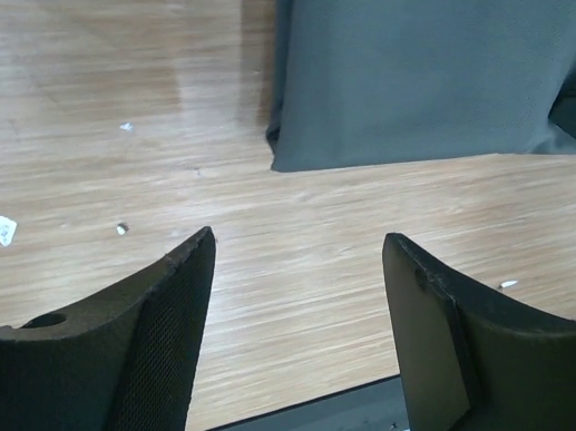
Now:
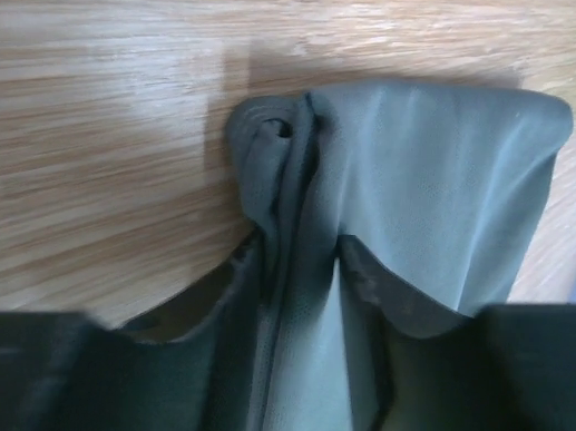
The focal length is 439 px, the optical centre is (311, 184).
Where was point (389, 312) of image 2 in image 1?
on the gripper
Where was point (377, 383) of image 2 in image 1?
on the gripper
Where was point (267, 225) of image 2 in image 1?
moved
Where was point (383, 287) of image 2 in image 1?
on the gripper
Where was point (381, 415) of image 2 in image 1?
on the gripper
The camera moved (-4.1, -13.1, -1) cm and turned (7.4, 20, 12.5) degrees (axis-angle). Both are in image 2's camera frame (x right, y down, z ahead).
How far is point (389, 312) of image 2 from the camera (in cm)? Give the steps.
Match in image 1: it moves with the camera, so can't triangulate
Depth by eye ≈ 7.8 cm
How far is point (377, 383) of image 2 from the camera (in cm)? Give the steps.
Match in image 1: it moves with the camera, so can't triangulate
Depth by eye ≈ 6.2 cm
